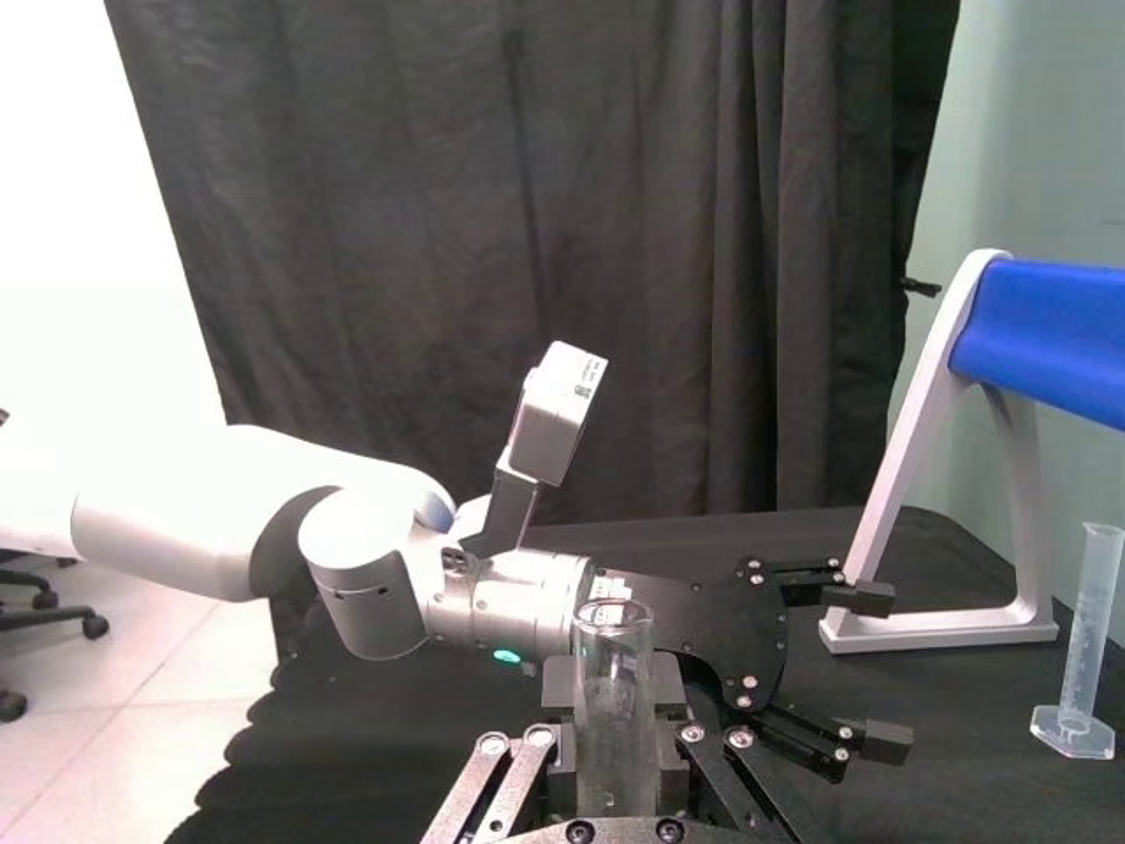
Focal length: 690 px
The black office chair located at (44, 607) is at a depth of 201.2 cm.
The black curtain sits 115.5 cm from the camera.
